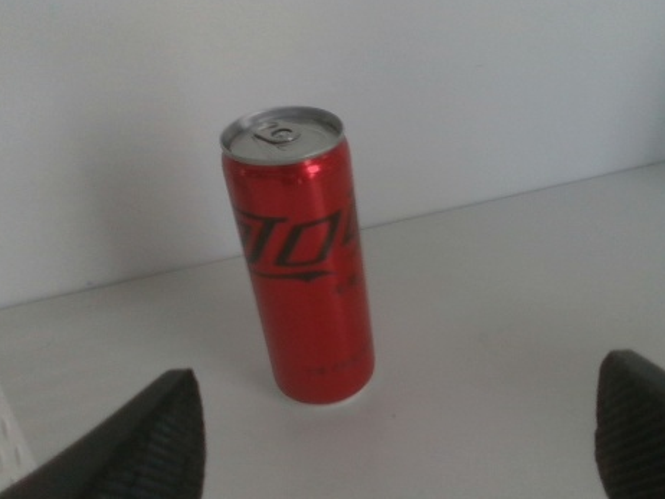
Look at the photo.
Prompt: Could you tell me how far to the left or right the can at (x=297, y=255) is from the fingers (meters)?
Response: left: 0.042

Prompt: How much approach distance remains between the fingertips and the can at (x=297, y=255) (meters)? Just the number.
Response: 0.160

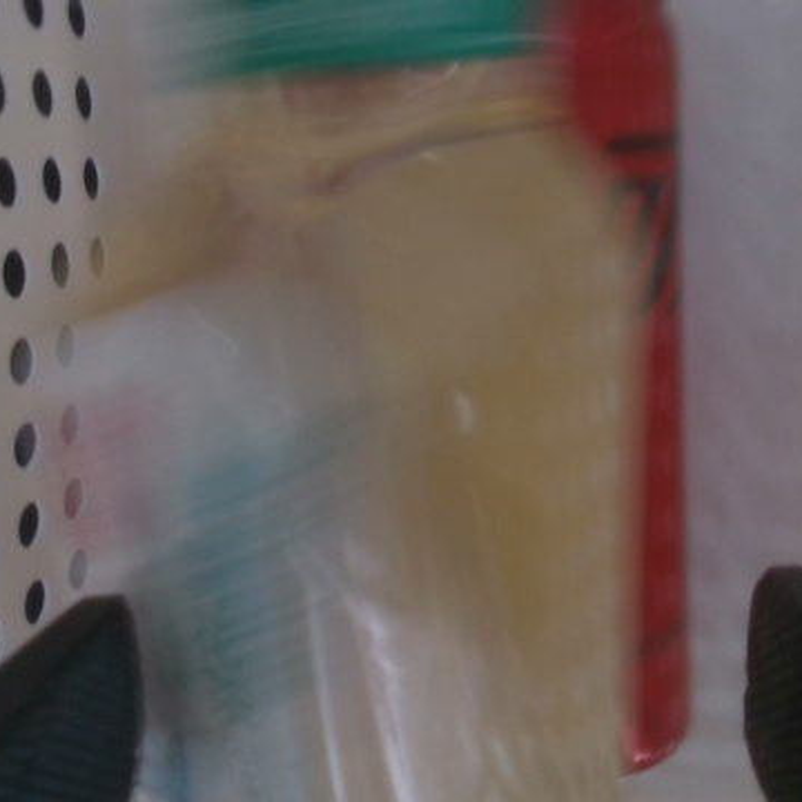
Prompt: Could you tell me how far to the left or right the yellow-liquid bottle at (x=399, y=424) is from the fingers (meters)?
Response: left: 0.009

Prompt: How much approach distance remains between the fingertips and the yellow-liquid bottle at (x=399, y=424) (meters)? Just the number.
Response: 0.101

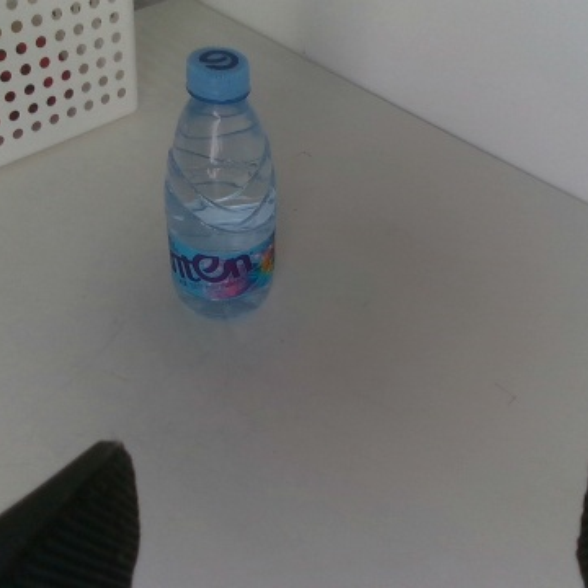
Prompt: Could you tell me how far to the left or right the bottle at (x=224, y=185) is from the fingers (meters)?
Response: left: 0.061

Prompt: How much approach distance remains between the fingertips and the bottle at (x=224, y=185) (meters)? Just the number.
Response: 0.298

